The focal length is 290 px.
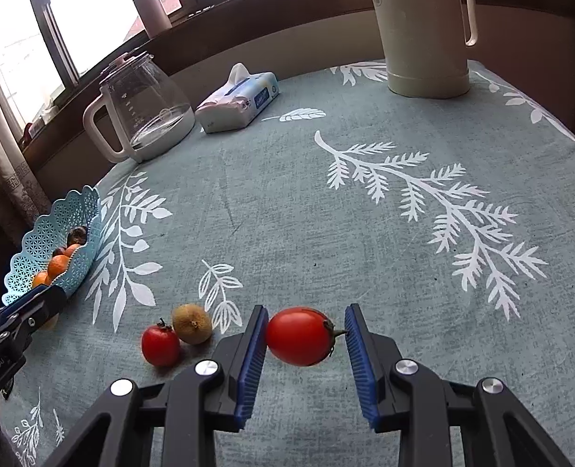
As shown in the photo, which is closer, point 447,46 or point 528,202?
point 528,202

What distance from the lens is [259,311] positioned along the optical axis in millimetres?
114

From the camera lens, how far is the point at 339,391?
133 millimetres

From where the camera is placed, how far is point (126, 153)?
0.473 meters

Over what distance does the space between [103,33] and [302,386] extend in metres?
1.073

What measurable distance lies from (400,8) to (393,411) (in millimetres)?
389

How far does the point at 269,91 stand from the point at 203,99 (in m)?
0.278

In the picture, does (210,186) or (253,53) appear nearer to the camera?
(210,186)

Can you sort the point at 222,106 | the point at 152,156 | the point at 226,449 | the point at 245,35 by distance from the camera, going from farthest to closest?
the point at 245,35 > the point at 152,156 > the point at 222,106 > the point at 226,449

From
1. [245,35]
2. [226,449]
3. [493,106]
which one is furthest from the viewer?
[245,35]

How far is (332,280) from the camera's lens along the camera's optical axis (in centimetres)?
18.3

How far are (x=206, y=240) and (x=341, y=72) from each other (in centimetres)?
39.3

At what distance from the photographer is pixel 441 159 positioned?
22.7 centimetres

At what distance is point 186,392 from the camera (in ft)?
0.217

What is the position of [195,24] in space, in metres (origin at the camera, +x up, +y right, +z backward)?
(0.478, -0.219, -0.514)

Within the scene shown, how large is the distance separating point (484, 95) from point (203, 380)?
416 millimetres

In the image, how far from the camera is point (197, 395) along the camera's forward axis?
6.5 cm

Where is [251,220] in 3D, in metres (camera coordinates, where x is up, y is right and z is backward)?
(0.011, -0.031, -0.255)

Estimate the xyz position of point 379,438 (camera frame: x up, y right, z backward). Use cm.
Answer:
(-9.7, 4.2, -10.6)

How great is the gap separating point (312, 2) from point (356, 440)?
27.18 inches

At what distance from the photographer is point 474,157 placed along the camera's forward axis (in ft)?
0.704

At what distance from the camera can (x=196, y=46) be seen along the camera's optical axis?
55.3cm

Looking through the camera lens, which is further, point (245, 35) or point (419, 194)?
point (245, 35)
